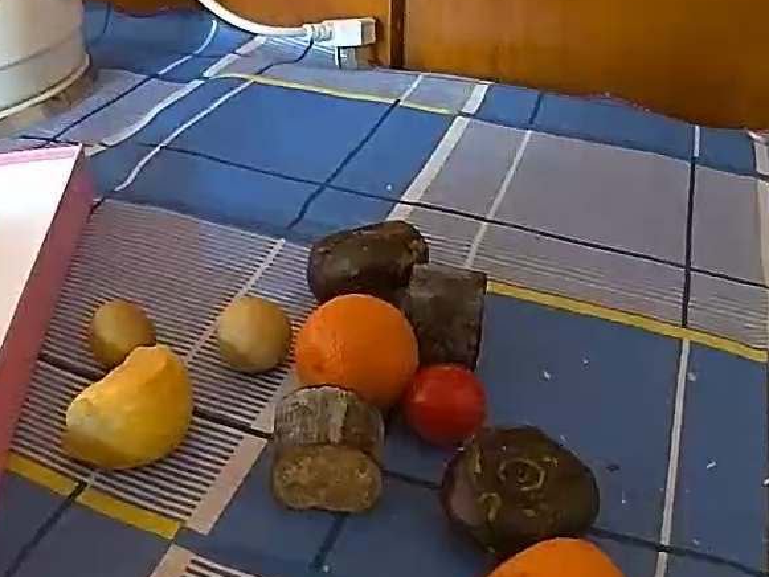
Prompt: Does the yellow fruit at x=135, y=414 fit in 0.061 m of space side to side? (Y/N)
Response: Y

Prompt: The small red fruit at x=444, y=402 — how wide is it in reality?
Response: Approximately 0.028 m

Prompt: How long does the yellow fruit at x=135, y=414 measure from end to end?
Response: Approximately 0.045 m

